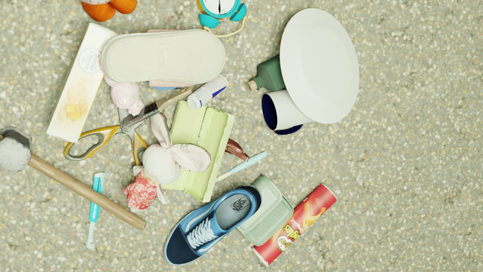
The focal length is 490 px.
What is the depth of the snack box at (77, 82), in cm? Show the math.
Edges: (104, 27), (60, 139)
Actual span parallel to the image plane ≈ 21.6 cm
Span in pixels = sqrt((104 - 60)^2 + (139 - 27)^2) = 120 px
Distance = focal length * actual span / span in pixels = 490 * 21.6 / 120 = 88.2 cm
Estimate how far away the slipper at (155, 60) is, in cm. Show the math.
Edges: (100, 57), (226, 57)
Actual span parallel to the image plane ≈ 23.2 cm
Span in pixels = 226 - 100 = 126 px
Distance = focal length * actual span / span in pixels = 490 * 23.2 / 126 = 90.2 cm
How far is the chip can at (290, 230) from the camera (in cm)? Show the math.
Edges: (259, 258), (331, 190)
Actual span parallel to the image plane ≈ 21.9 cm
Span in pixels = sqrt((331 - 259)^2 + (258 - 190)^2) = 99 px
Distance = focal length * actual span / span in pixels = 490 * 21.9 / 99 = 108.4 cm
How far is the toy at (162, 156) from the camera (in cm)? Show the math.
Edges: (188, 143), (131, 211)
Actual span parallel to the image plane ≈ 16.9 cm
Span in pixels = sqrt((188 - 131)^2 + (211 - 143)^2) = 89 px
Distance = focal length * actual span / span in pixels = 490 * 16.9 / 89 = 93.0 cm
